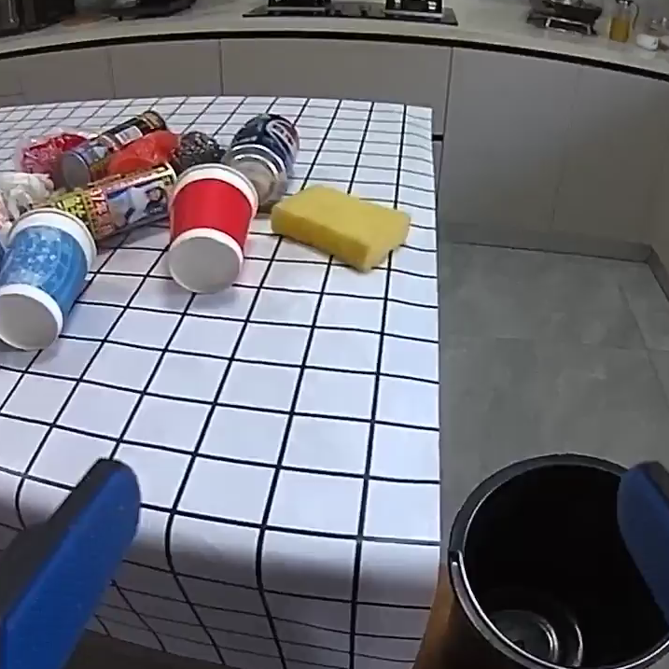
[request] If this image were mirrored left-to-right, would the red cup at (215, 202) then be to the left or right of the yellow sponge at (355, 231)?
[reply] right
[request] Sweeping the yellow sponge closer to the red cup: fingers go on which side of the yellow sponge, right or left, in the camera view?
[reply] right
